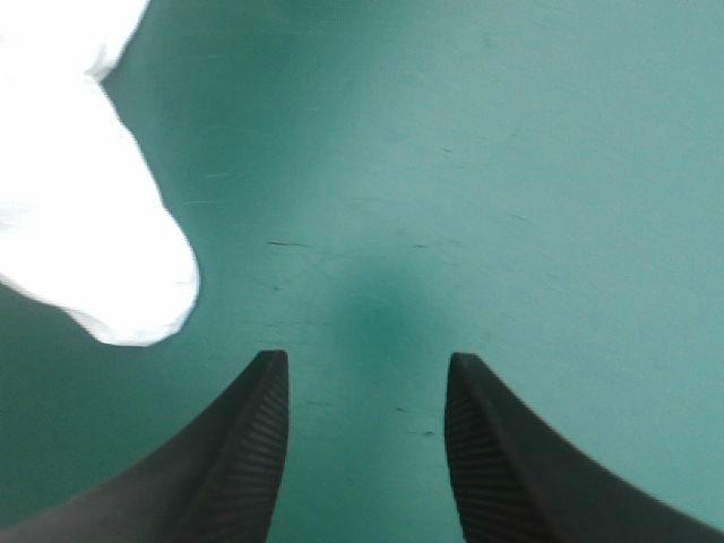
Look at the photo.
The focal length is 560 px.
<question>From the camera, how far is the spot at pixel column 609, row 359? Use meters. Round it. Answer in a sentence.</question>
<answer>The z-distance from the camera to the spot at pixel column 609, row 359 is 0.30 meters.</answer>
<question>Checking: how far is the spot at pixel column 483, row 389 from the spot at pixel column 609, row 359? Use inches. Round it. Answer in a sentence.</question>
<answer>Measured in 3D, the distance from the spot at pixel column 483, row 389 to the spot at pixel column 609, row 359 is 9 inches.</answer>
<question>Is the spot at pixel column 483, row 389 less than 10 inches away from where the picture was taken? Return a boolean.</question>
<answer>True</answer>
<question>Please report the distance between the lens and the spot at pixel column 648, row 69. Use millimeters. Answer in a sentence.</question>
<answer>The spot at pixel column 648, row 69 is at a depth of 302 millimeters.</answer>
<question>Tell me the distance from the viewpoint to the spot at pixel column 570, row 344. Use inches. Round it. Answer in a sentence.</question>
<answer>Measured from the camera, the spot at pixel column 570, row 344 is 12 inches away.</answer>
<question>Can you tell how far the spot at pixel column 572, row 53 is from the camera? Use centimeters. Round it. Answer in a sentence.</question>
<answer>From the lens, the spot at pixel column 572, row 53 is about 30 centimeters away.</answer>
